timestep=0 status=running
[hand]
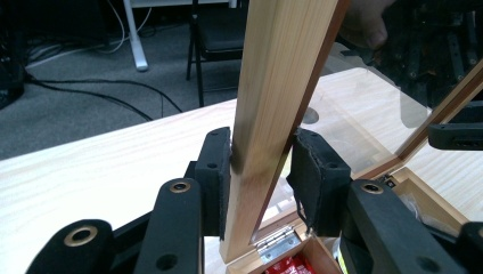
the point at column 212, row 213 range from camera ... 81 mm
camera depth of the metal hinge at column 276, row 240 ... 207 mm
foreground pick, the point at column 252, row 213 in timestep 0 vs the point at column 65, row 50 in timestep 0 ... the point at column 252, row 213 in timestep 0
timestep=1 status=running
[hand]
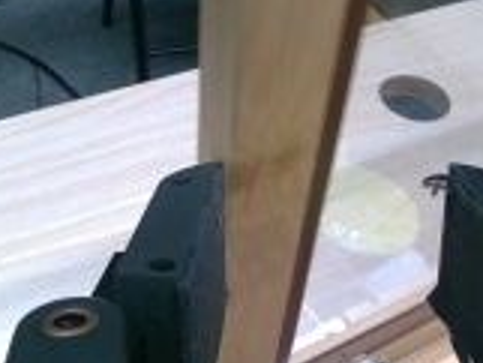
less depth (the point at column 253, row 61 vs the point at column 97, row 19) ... the point at column 253, row 61
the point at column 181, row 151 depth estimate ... 391 mm
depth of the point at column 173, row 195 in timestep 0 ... 67 mm
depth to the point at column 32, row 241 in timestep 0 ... 256 mm
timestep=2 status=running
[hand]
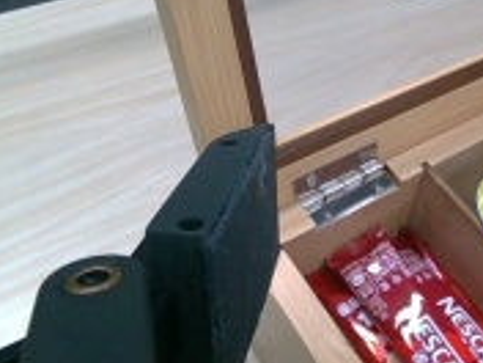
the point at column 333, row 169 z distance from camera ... 223 mm
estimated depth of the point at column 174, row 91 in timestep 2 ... 364 mm
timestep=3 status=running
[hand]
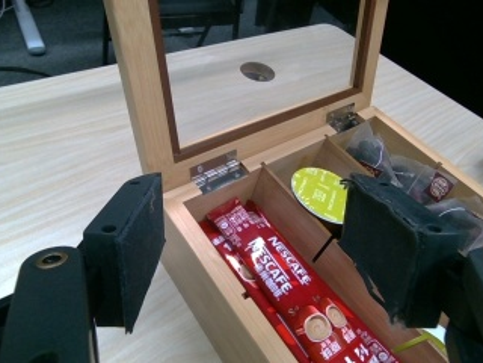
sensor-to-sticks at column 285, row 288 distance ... 196 mm
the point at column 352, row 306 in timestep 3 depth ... 209 mm
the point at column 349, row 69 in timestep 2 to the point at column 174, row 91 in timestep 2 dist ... 165 mm
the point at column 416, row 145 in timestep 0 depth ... 255 mm
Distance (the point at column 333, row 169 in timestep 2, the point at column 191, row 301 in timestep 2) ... 153 mm
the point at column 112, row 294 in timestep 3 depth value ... 71 mm
